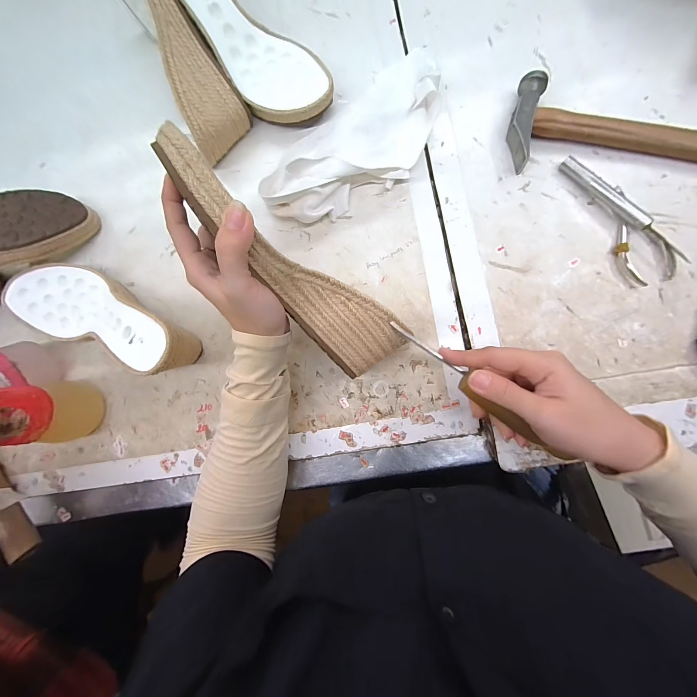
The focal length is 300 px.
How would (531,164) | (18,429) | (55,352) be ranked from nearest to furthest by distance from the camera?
1. (18,429)
2. (531,164)
3. (55,352)

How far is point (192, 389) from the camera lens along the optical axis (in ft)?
1.094

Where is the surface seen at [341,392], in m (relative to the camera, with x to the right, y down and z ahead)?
(-0.007, 0.047, 0.316)

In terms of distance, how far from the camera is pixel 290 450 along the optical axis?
0.315m

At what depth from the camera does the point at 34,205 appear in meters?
0.333

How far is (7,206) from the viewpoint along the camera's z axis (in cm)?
32.7

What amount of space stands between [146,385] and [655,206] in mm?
574

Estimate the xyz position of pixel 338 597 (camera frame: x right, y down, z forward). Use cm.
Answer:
(-0.6, 14.8, 17.7)

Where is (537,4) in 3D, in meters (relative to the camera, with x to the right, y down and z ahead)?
(0.211, -0.384, 0.332)

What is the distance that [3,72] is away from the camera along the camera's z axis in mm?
413

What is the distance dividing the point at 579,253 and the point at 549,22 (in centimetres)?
26.6

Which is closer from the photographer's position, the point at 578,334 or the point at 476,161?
the point at 578,334

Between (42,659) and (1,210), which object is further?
(42,659)

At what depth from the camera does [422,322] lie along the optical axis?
314 millimetres

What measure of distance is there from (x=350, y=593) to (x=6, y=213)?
49.5 cm

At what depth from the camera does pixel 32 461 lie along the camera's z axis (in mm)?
350

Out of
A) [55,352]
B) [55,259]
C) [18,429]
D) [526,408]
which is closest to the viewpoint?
[526,408]

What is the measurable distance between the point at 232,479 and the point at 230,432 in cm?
3.9

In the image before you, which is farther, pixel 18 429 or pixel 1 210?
pixel 1 210

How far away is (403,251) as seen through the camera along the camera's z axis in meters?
0.323

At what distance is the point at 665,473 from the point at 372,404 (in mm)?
215

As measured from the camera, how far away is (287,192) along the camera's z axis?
0.296 meters

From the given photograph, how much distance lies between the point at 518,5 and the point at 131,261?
0.535 metres
